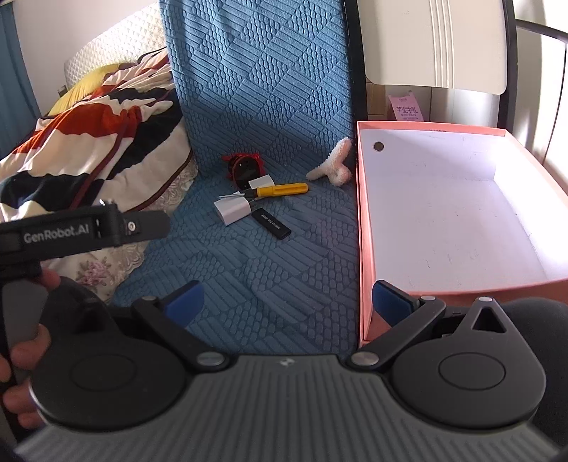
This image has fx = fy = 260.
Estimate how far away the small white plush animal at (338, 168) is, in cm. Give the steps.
Physical size ~ 5.4 cm
Edges: (327, 158), (349, 179)
Size in the image = sqrt((349 - 327)**2 + (179 - 158)**2) = 30 px
Distance = focal length * physical size / size in the image = 260 * 5.4 / 30 = 46.8 cm
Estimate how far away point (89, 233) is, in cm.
9.5
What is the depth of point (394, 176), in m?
0.47
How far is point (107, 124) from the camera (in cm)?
39.0
